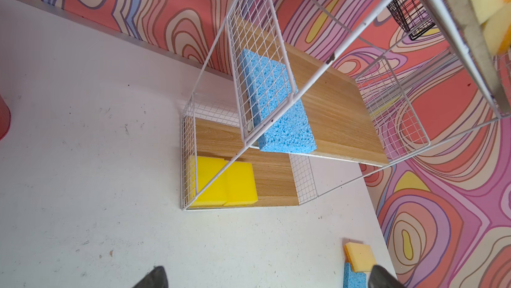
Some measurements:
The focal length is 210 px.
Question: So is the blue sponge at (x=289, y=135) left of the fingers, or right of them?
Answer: right

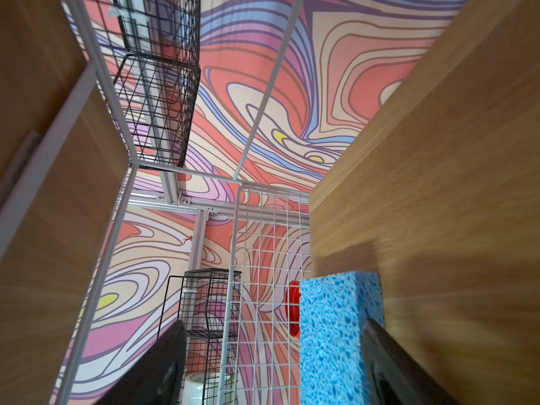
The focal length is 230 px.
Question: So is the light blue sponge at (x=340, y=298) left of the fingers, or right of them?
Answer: right

